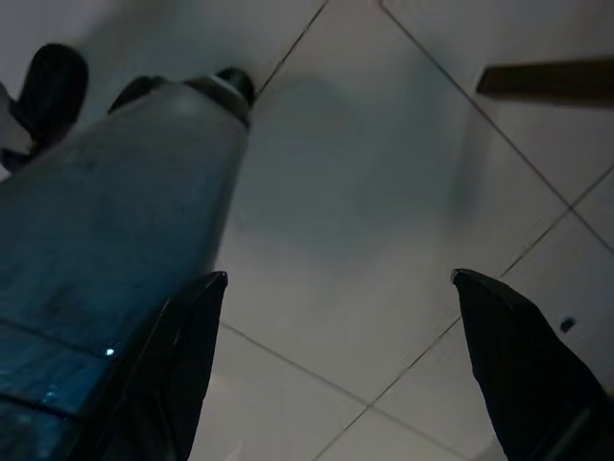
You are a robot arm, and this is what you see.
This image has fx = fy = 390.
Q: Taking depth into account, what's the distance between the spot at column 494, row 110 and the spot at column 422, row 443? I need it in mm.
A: 688mm.
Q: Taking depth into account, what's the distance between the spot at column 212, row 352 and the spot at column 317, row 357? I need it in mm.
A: 693mm.
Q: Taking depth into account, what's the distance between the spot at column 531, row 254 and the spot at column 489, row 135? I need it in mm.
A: 242mm.
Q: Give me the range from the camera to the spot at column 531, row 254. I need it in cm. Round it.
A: 70cm.
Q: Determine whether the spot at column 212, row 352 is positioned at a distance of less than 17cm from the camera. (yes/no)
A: Yes.
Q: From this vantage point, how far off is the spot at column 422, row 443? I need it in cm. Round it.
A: 83cm.
